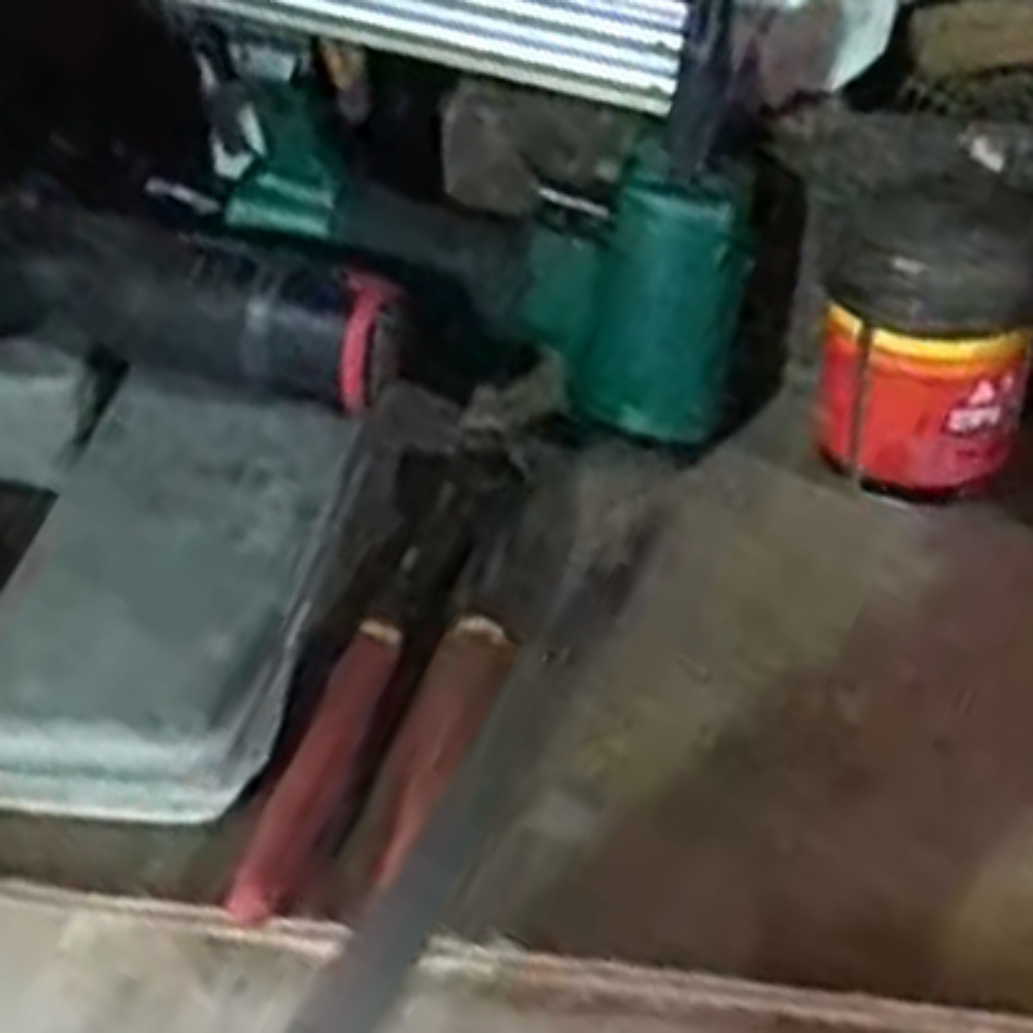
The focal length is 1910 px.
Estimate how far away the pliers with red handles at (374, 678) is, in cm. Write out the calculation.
Endpoints: (494, 449), (230, 919)
Real size ≈ 16.5 cm
Apparent size = √((494 − 230)² + (919 − 449)²) = 539 px
Distance = focal length × real size / apparent size = 1910 × 16.5 / 539 = 58.5 cm
